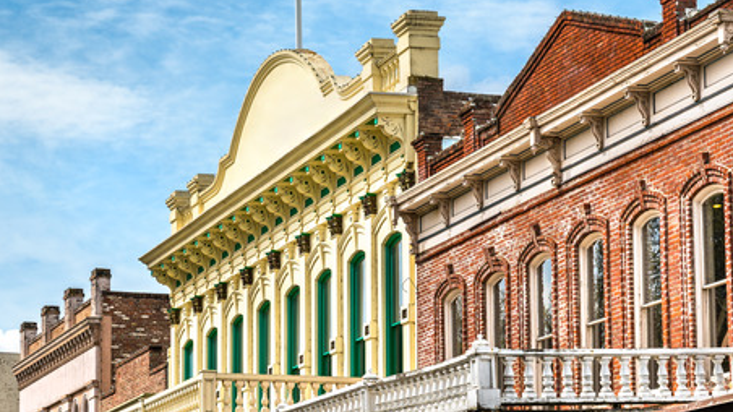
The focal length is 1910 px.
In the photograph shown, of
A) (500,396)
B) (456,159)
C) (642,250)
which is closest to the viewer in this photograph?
(500,396)

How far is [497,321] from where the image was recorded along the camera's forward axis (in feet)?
95.0

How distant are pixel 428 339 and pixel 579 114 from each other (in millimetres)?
6558

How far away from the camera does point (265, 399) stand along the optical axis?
35793 millimetres

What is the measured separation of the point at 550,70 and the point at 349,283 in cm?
795

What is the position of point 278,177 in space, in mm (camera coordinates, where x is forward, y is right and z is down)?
(36530, -1694, -544)

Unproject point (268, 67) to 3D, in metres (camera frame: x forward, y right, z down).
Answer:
(38.32, -1.97, -2.78)

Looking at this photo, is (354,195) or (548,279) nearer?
(548,279)

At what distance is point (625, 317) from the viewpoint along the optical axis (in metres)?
24.9

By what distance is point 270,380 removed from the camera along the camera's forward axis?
3044 centimetres

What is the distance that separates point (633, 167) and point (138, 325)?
28.5 metres

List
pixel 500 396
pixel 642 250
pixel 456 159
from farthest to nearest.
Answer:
pixel 456 159 → pixel 642 250 → pixel 500 396

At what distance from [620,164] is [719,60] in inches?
108

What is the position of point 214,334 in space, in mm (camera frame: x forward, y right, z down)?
(42292, -3370, 2865)

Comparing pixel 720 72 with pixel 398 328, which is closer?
pixel 720 72

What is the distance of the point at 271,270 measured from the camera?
38088 millimetres

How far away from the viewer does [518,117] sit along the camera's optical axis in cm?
2825

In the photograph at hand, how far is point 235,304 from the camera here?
4066 cm

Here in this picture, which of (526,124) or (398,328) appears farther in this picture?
(398,328)

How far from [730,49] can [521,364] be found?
14.7 ft

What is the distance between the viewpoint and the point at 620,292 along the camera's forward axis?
25.1 m

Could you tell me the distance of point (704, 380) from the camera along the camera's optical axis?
21.0 metres

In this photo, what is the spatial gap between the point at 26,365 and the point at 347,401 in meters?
35.0
